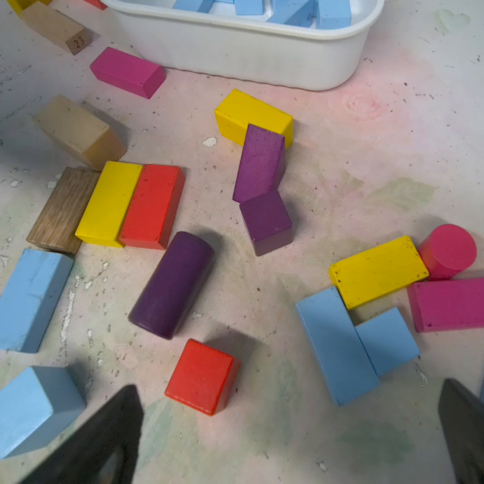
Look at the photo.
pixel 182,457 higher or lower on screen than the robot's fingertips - lower
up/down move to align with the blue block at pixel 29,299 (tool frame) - 48 mm down
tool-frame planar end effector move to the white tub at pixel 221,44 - 55 mm left, 91 mm up
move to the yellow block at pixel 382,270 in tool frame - 64 mm right, 35 mm down, 110 mm forward
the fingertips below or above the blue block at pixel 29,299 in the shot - below
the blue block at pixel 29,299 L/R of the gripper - left
